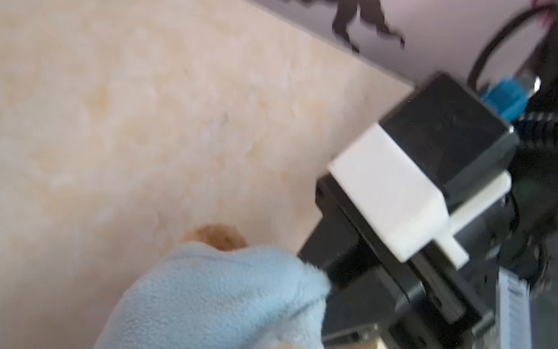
- How far apart, point to point, are the spot at (394, 238) and the spot at (413, 273)?
1. 0.077 m
2. 0.110 m
- 1. 0.077 m
- Which has more distance from the camera: the spot at (410, 230) or the spot at (190, 289)?
1. the spot at (190, 289)
2. the spot at (410, 230)
- 1. the spot at (190, 289)
- How far away does the spot at (476, 141) sit from the point where this was shot?
1. 0.010 m
2. 0.102 m
3. 0.047 m
4. 0.022 m
- 2. 0.102 m
